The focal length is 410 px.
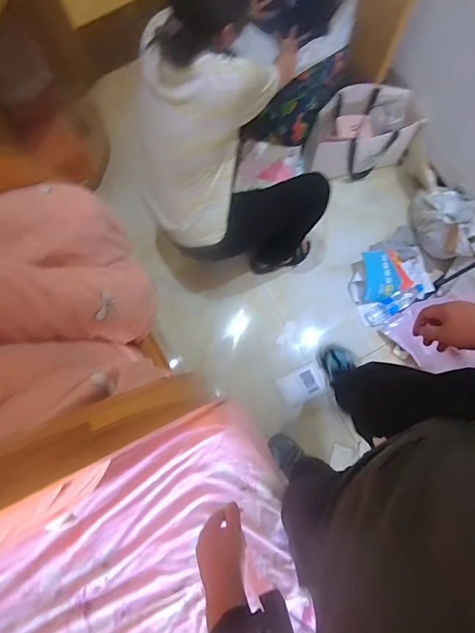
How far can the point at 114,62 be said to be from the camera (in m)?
2.368

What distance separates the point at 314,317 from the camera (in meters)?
1.549

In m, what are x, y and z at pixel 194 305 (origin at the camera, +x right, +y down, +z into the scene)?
(-0.164, -0.041, 1.582)

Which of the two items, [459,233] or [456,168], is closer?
[459,233]

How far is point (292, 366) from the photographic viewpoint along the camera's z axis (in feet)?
4.960

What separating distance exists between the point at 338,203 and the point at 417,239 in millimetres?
328

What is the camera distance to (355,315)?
1522 mm

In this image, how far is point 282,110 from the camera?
1440mm

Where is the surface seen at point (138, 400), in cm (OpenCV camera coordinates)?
(-16.7, 14.2, 70.1)

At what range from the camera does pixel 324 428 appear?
1.463m

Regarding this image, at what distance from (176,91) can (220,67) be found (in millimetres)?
112

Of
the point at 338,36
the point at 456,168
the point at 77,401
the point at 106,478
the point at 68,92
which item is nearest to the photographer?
the point at 77,401

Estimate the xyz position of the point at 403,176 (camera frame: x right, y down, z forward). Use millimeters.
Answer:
(680, -572, 1693)

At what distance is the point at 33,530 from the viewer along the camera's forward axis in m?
1.006

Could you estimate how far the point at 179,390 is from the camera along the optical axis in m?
0.758

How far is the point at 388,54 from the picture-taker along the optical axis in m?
1.430

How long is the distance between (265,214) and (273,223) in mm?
42

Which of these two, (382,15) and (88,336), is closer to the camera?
(88,336)

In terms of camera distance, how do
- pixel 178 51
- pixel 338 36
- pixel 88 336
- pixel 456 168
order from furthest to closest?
pixel 456 168, pixel 338 36, pixel 178 51, pixel 88 336

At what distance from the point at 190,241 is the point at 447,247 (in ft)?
2.942

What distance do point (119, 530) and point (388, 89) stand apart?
1.610 metres

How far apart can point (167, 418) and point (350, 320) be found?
3.171ft

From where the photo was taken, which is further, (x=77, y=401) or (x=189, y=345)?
(x=189, y=345)
